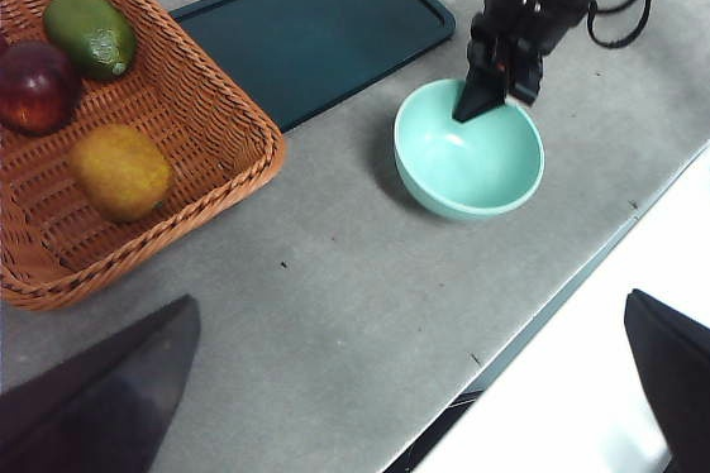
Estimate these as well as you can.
### To set a cup down right next to the wicker basket at column 223, row 147, which side of the image should it go on, right or left?
left

### Where would you grab the wicker basket at column 223, row 147, its left or right side, to pull it in toward the middle of the image?
right

